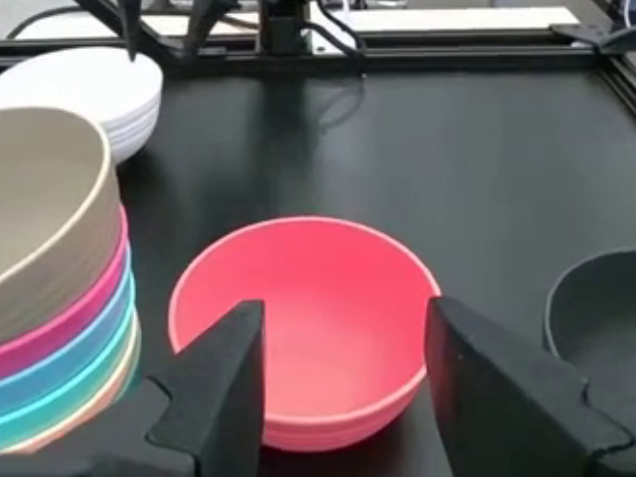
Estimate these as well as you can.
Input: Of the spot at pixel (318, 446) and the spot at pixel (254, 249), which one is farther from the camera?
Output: The spot at pixel (254, 249).
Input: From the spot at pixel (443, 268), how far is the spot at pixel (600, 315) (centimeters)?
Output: Approx. 12.1 cm.
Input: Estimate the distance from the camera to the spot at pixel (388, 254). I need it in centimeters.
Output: Approx. 38.2 cm.
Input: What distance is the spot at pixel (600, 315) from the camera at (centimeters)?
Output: Approx. 37.7 cm.
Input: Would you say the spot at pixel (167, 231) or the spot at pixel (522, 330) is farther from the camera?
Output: The spot at pixel (167, 231).
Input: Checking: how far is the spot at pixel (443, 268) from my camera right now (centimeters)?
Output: Approx. 47.2 cm.
